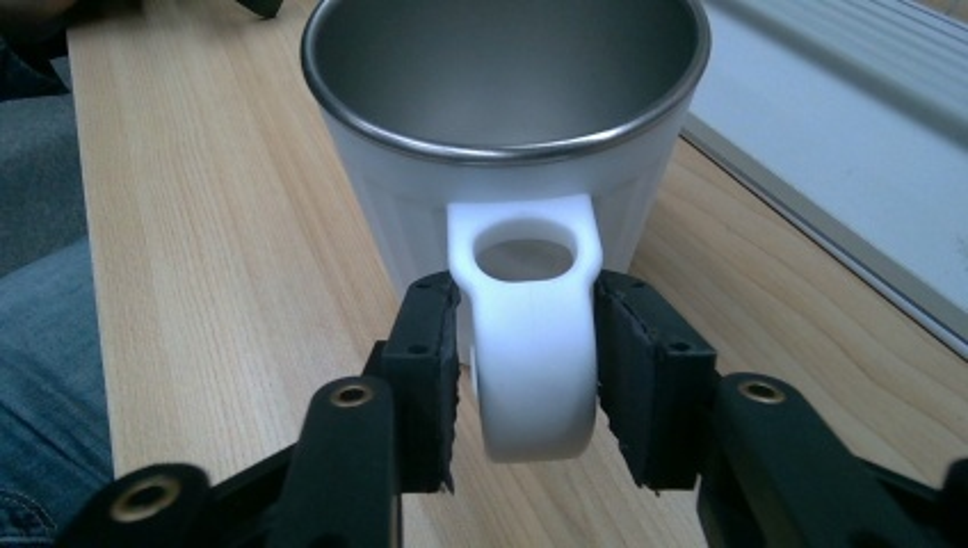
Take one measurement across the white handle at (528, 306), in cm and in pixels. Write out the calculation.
Physical size: about 4.8 cm
Edges: (521, 201), (539, 456)
Apparent size = sqrt((539 - 521)^2 + (456 - 201)^2) = 256 px
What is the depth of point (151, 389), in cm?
17.3
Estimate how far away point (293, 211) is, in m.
0.217
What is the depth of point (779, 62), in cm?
23.7
